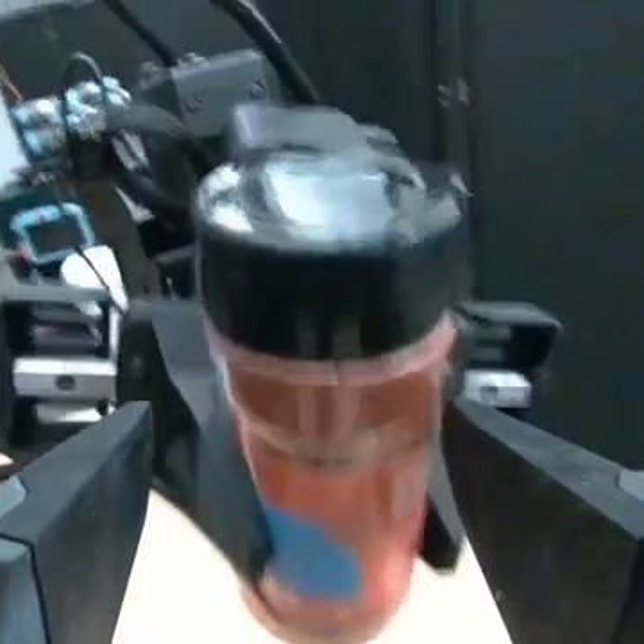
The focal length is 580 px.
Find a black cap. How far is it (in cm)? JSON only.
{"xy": [331, 240], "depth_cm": 8.2}
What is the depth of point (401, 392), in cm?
9.2
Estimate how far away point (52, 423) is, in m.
0.188
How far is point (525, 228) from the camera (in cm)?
126.8
